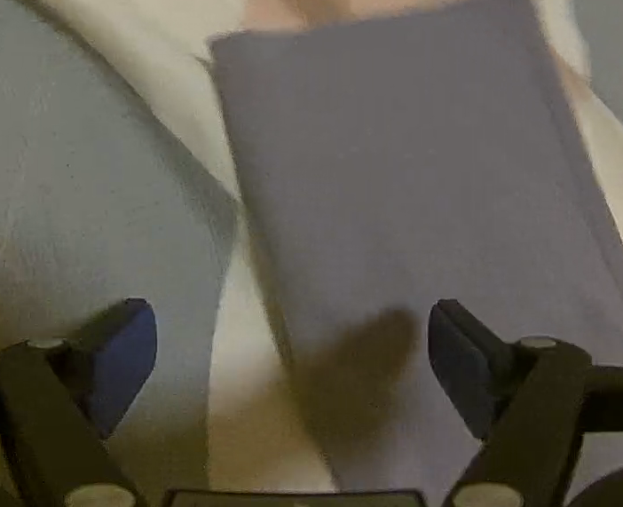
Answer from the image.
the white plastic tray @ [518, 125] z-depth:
No white plastic tray in view.
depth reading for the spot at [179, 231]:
0.150 metres.
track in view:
N.
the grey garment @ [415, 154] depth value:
0.171 metres.
